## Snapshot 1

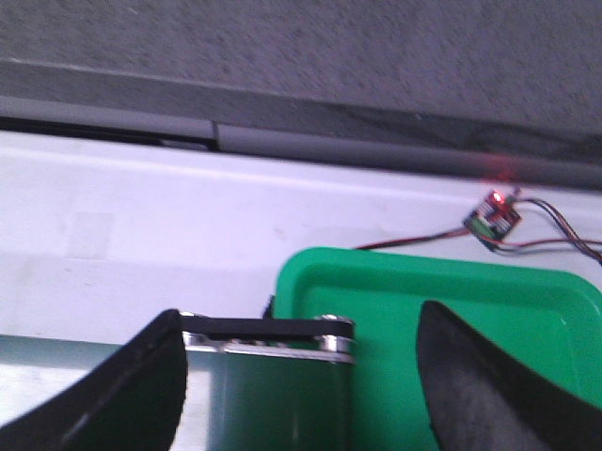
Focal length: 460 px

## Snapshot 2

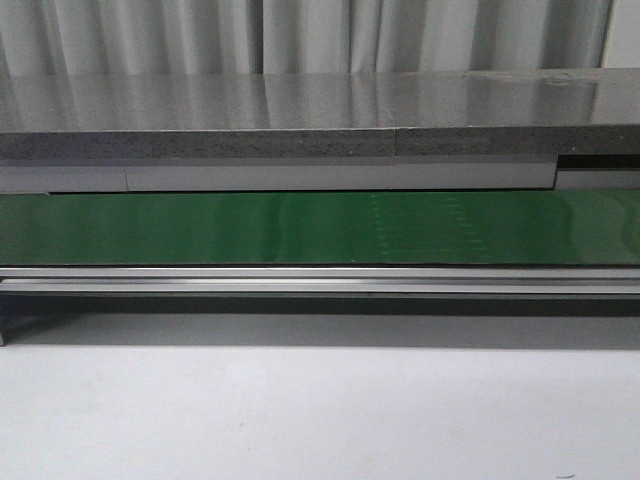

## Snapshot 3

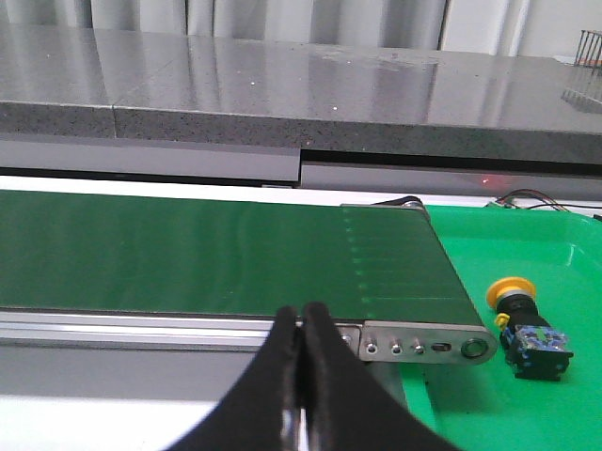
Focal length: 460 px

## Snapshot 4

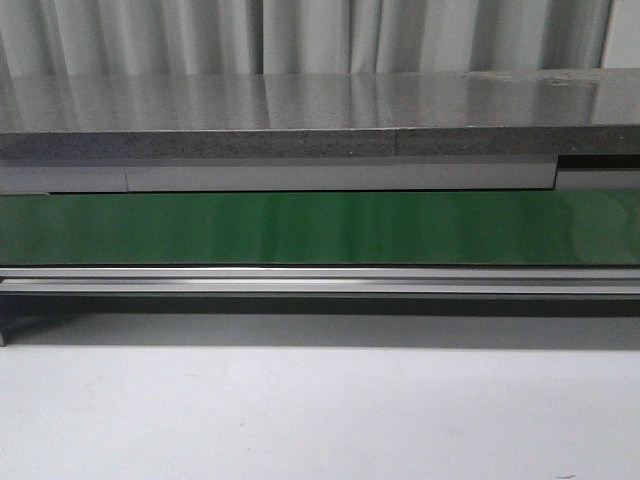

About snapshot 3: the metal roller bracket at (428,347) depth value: 28 cm
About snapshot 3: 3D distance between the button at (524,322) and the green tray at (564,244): 20 cm
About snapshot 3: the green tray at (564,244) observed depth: 50 cm
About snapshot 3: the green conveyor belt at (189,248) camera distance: 33 cm
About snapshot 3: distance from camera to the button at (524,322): 34 cm
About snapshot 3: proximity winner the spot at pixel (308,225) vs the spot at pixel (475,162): the spot at pixel (308,225)
